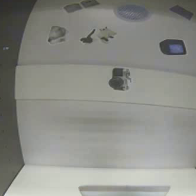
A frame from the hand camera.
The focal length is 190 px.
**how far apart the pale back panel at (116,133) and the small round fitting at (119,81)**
11.5 centimetres.

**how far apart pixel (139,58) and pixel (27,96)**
22.0 centimetres.

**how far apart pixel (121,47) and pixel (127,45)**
1.2 centimetres.

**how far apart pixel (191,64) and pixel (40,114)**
30.7 centimetres.

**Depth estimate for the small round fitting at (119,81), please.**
35.7 centimetres.

